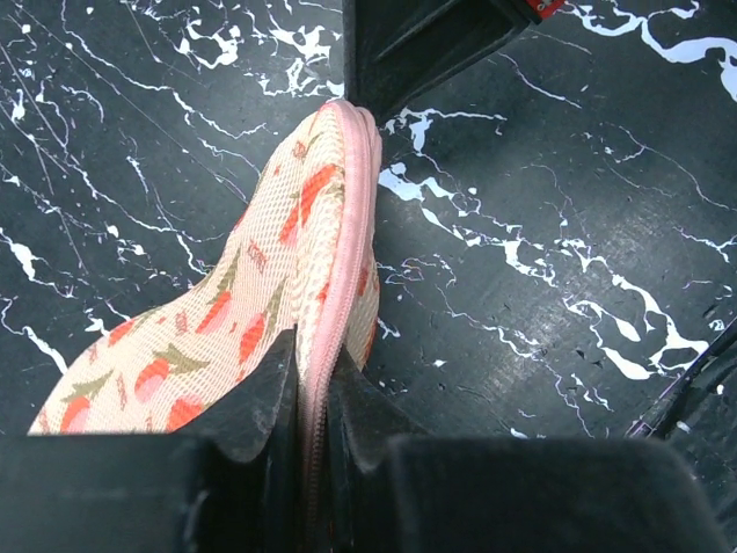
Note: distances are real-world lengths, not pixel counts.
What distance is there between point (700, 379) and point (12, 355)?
0.411 meters

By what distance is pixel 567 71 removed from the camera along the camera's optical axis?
282 millimetres

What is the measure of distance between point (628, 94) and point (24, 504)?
0.316 meters

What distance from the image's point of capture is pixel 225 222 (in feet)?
0.978

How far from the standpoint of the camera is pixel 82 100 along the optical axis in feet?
1.013

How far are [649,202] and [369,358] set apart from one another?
171 millimetres

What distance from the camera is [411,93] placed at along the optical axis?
20.1cm

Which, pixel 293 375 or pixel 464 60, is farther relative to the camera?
pixel 464 60

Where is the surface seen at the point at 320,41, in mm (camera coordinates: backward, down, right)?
(-295, -139, -29)

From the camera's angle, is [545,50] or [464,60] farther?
[545,50]

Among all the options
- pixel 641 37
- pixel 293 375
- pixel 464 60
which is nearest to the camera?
pixel 293 375

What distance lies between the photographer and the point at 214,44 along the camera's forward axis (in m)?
0.301

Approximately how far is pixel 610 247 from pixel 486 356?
8.7 centimetres

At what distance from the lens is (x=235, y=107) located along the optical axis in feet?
0.981

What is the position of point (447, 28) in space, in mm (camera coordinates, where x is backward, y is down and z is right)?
(-179, -87, 27)

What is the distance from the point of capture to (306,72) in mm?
295

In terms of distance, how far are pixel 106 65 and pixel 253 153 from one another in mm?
118

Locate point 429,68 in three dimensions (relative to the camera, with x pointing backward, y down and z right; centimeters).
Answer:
(-19.3, -7.9, 2.3)

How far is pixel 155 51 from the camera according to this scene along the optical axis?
305 millimetres

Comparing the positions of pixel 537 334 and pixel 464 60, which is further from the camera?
pixel 537 334

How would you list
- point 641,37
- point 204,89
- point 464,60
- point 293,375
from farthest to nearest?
point 204,89
point 641,37
point 464,60
point 293,375

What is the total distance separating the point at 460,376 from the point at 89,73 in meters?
0.299

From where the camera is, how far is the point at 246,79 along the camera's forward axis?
299mm
